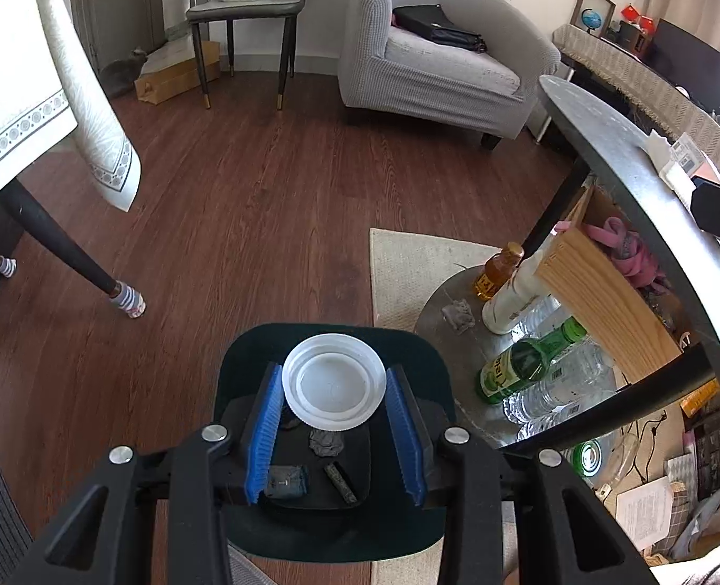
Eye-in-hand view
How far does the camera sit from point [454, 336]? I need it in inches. 20.0
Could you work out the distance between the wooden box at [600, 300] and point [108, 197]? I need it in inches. 23.0
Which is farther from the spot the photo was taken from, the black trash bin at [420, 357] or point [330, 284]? point [330, 284]
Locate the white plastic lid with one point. [333, 388]
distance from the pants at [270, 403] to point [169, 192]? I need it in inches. Pants not visible.
